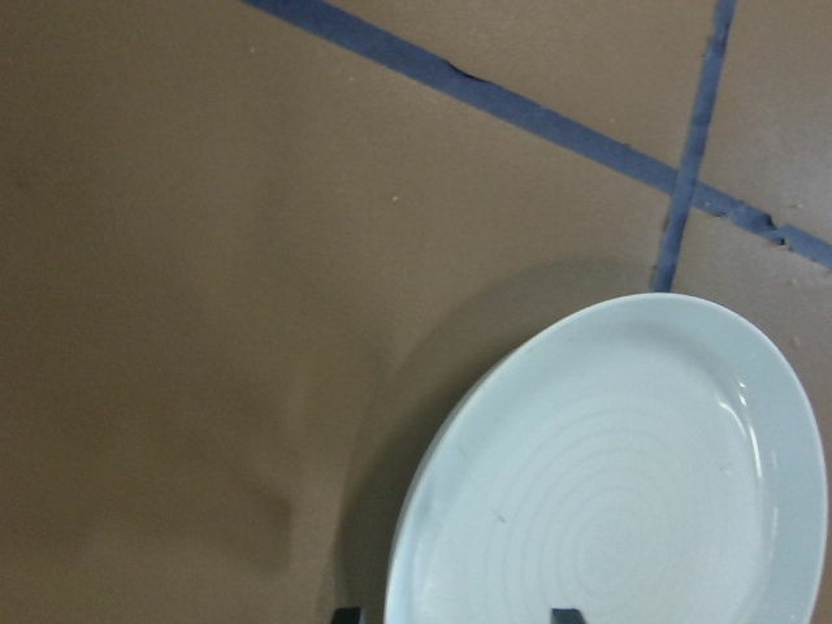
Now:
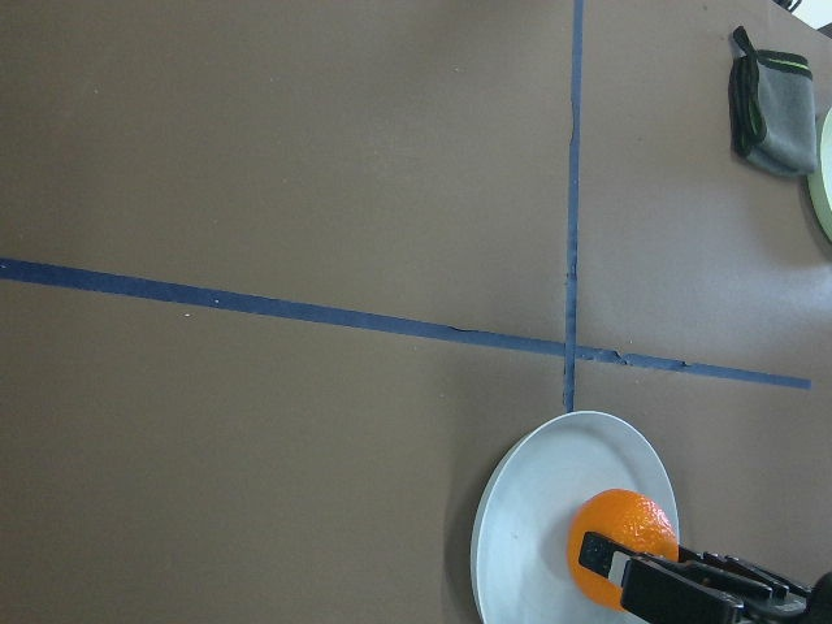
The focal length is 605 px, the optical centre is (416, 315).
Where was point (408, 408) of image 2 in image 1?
[310, 201]
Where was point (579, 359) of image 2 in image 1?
[697, 209]
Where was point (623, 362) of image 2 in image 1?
[778, 238]
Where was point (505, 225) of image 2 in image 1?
out of view
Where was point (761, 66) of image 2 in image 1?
out of view
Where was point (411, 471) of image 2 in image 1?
[292, 336]
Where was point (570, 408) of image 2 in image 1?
[661, 298]
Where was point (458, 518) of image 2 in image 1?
[384, 457]
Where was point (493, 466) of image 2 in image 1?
[482, 370]
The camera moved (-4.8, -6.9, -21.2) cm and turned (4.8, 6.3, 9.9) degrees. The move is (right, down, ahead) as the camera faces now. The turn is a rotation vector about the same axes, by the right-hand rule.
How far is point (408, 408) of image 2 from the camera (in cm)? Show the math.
Same point in image 1: (310, 201)
Lens distortion: small
Without the rotation = (310, 201) rotated by (-4.8, -6.3, -9.9) degrees = (228, 276)
Parallax in x = 228 − 408 = -180 px
Pixels from centre = 228 − 416 = -188 px
Depth = (focal length × move right − pixels from centre × move ahead) / parallax = (605 × (-4.8) − (-188) × (-21.2)) / (-180) = (-2904 − 3985.6) / (-180) = -6889.6 / (-180) = 38.3 cm
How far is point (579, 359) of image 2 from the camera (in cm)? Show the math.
Same point in image 1: (697, 209)
Lens distortion: small
Without the rotation = (697, 209) rotated by (-4.8, -6.3, -9.9) degrees = (600, 225)
Parallax in y = 225 − 359 = -134 px
Pixels from centre = 225 − 315 = -90 px
Depth = (focal length × move down − pixels from centre × move ahead) / parallax = (605 × (-6.9) − (-90) × (-21.2)) / (-134) = (-4174.5 − 1908) / (-134) = -6082.5 / (-134) = 45.4 cm
